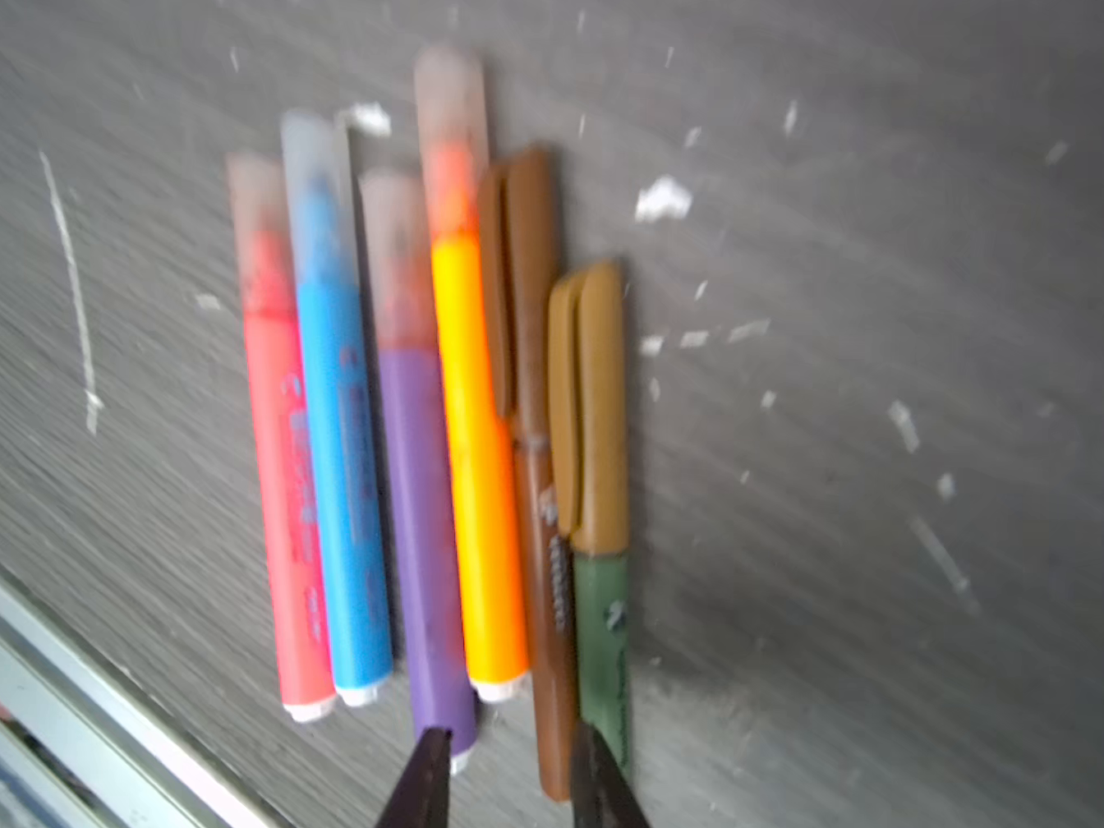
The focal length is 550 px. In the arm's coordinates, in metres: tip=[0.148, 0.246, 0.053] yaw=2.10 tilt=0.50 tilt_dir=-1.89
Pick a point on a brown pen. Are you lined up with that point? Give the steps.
Brown pen: pixel (519, 213)
Spot straight below the gripper: (561, 661)
Offset right in the image ~ -0.009 m
Offset up in the image ~ 0.092 m
Image right, in the arm's axes = (cos(yaw), sin(yaw)) = (cos(2.10), sin(2.10)) = (-0.505, 0.863)
Image up, in the arm's axes = (-sin(yaw), cos(yaw)) = (-0.863, -0.505)
Move = offset right * image right + offset up * image up = -0.009 * (-0.505, 0.863) + 0.092 * (-0.863, -0.505) = (-0.075, -0.054) m
New position = tip + move = (0.148, 0.246) + (-0.075, -0.054) = (0.073, 0.192) m
Length of the move = sqrt((-0.075)**2 + (-0.054)**2) = 0.092 m
Lined up (within 0.02 m)? 0.092 >= 0.02, so no
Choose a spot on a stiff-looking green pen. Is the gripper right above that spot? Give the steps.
Stiff-looking green pen: pixel (585, 299)
Spot straight below the gripper: (561, 661)
Offset right in the image ~ 0.005 m
Offset up in the image ~ 0.074 m
Image right, in the arm's axes = (cos(yaw), sin(yaw)) = (cos(2.10), sin(2.10)) = (-0.505, 0.863)
Image up, in the arm's axes = (-sin(yaw), cos(yaw)) = (-0.863, -0.505)
Move = offset right * image right + offset up * image up = 0.005 * (-0.505, 0.863) + 0.074 * (-0.863, -0.505) = (-0.066, -0.033) m
New position = tip + move = (0.148, 0.246) + (-0.066, -0.033) = (0.082, 0.213) m
Length of the move = sqrt((-0.066)**2 + (-0.033)**2) = 0.074 m
Lined up (within 0.02 m)? 0.074 >= 0.02, so no
